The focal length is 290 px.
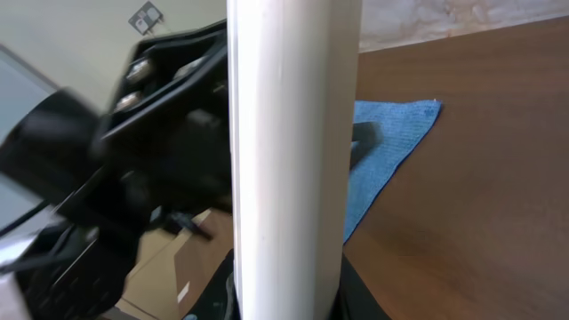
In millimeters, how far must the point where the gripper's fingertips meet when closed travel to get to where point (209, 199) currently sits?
81

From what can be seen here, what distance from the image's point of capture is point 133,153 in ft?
0.442

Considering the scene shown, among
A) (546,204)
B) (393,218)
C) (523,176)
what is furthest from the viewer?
(393,218)

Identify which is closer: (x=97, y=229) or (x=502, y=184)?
(x=97, y=229)

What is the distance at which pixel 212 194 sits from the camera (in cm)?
16.3

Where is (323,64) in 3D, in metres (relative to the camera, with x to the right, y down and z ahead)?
(0.007, -0.017, 0.051)

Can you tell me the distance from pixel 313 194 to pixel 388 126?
51.8 cm

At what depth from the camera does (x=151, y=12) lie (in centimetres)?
137.0

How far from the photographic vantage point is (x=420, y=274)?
1.076 feet

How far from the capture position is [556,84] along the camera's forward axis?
35.8 centimetres

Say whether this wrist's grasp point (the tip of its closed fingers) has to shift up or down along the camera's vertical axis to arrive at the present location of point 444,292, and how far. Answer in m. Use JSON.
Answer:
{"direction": "down", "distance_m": 0.105}

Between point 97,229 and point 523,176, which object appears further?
point 523,176

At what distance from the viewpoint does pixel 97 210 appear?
0.687ft

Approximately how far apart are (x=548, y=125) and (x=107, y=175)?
0.452m

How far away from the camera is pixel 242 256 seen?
0.062 metres

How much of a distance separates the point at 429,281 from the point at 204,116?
12.21 inches

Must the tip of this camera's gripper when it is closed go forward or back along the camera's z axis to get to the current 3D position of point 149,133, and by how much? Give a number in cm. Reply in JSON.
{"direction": "forward", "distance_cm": 3.2}

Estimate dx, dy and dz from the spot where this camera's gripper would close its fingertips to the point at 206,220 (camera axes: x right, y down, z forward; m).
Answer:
(-0.222, 0.143, 0.757)

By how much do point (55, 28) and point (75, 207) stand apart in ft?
4.838

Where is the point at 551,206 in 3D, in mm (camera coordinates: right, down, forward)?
(263, 44, 283)

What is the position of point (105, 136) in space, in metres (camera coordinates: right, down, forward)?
(-0.079, -0.011, 0.129)

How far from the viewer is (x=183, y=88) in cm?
12.2

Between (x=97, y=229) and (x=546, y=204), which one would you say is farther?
(x=546, y=204)

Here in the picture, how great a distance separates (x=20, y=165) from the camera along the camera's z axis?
0.190m

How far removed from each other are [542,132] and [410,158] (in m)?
0.158

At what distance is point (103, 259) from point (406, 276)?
310mm

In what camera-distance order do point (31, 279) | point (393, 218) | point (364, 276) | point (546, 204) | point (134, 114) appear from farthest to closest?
point (393, 218) > point (364, 276) > point (546, 204) > point (31, 279) > point (134, 114)
